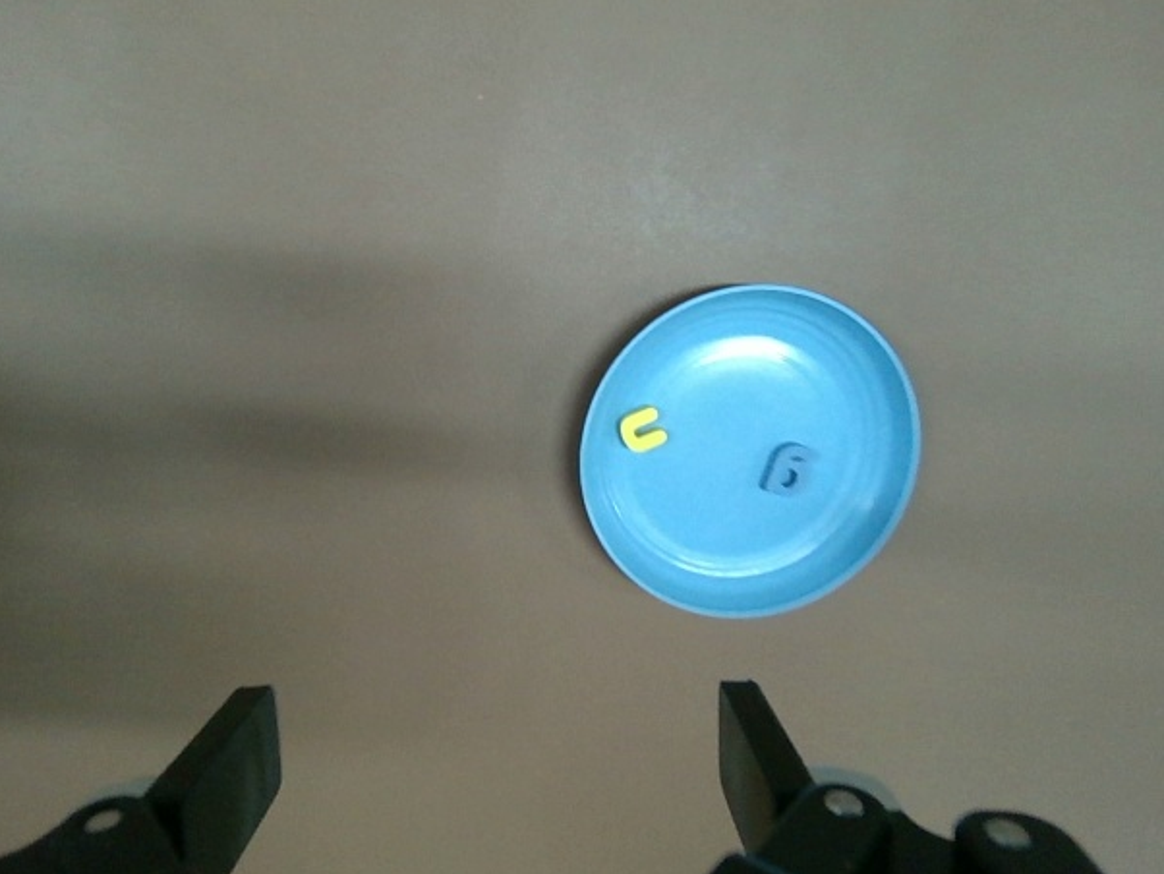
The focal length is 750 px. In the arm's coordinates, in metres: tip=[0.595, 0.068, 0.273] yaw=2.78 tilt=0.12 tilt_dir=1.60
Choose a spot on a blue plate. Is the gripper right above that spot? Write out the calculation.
Blue plate: pixel (749, 447)
Spot straight below the gripper: (503, 415)
Error right in the image ~ 0.144 m
Error up in the image ~ -0.022 m
Image right, in the arm's axes = (cos(yaw), sin(yaw)) = (cos(2.78), sin(2.78)) = (-0.935, 0.354)
Image up, in the arm's axes = (-sin(yaw), cos(yaw)) = (-0.354, -0.935)
Move = error right * image right + error up * image up = 0.144 * (-0.935, 0.354) + (-0.022) * (-0.354, -0.935) = (-0.127, 0.072) m
Target = tip + move = (0.595, 0.068) + (-0.127, 0.072) = (0.468, 0.140) m
Distance to move = sqrt((-0.127)**2 + 0.072**2) = 0.146 m
Lined up (within 0.02 m)? 0.146 >= 0.02, so no
